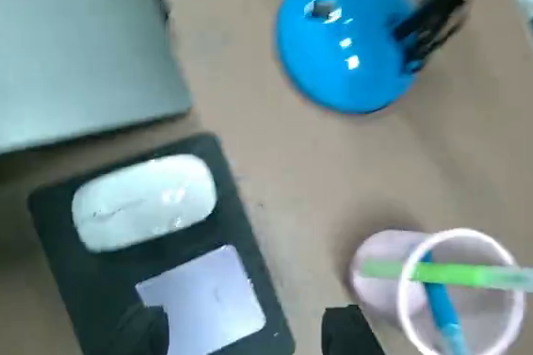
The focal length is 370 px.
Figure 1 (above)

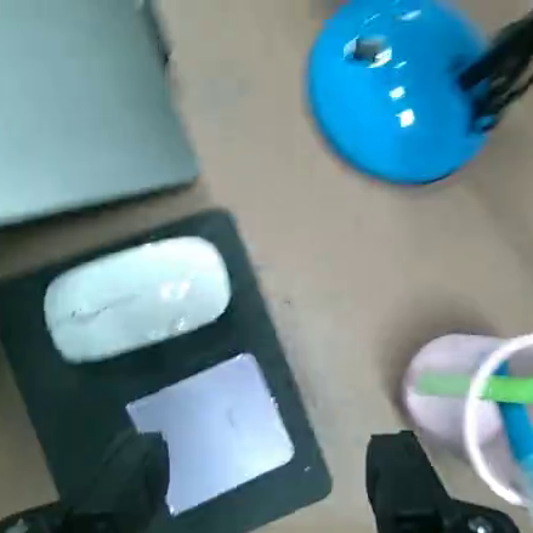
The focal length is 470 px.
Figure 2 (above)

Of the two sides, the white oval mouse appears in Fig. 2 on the left.
